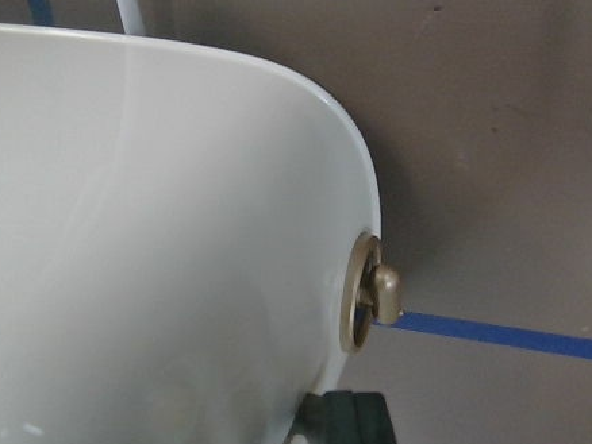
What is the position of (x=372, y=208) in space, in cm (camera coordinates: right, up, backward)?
(2.6, 0.5, -20.8)

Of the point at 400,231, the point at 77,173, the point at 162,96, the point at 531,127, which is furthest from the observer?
the point at 400,231

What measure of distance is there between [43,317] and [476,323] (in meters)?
0.18

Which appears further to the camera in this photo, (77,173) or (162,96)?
(162,96)

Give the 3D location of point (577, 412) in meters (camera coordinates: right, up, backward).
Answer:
(0.116, -0.078, -0.256)

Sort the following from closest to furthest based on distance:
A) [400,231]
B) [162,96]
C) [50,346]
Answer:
[50,346] → [162,96] → [400,231]

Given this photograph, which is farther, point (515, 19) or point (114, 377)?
point (515, 19)

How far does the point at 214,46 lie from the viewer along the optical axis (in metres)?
0.22

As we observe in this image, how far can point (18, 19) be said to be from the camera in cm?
24.7

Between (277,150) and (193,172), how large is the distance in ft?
0.09

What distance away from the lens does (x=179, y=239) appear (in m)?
0.14

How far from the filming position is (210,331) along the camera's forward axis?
0.14 metres

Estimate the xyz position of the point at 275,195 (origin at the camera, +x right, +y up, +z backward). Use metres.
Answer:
(-0.005, 0.007, -0.163)

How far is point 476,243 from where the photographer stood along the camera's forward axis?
0.23 m

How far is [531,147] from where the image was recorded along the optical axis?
0.662 ft

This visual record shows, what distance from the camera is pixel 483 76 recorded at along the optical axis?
19.4 centimetres

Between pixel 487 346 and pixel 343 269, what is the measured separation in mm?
99

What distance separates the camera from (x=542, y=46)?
18.3 cm

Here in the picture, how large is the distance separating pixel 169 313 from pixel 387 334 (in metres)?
0.15

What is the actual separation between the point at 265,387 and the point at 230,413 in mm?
13

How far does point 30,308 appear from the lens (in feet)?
0.39

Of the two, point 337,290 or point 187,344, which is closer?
point 187,344

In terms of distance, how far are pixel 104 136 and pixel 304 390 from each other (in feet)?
0.28
